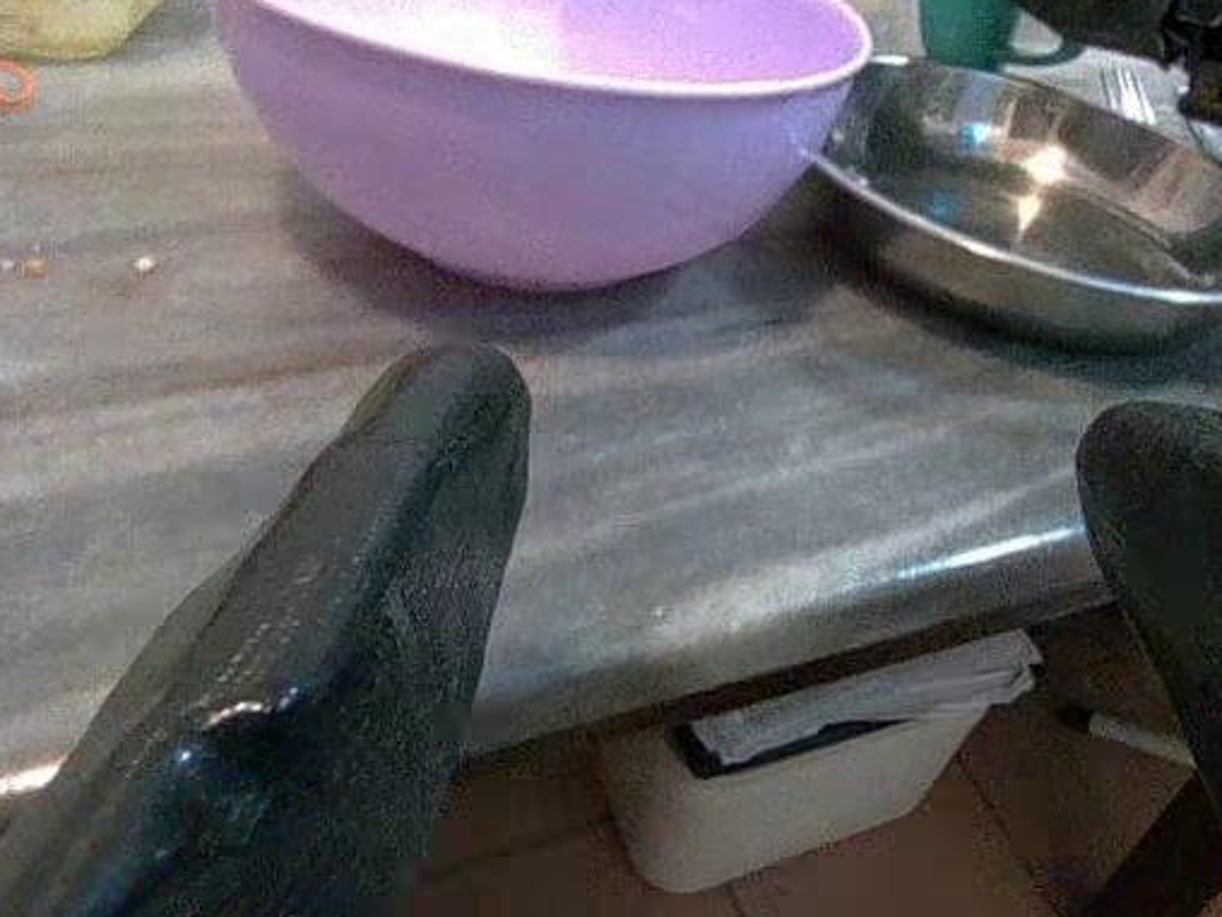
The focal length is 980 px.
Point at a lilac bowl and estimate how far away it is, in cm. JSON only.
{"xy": [513, 80], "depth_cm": 16.1}
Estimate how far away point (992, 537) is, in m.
0.19
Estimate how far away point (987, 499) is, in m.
0.20
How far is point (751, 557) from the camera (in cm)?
17.0
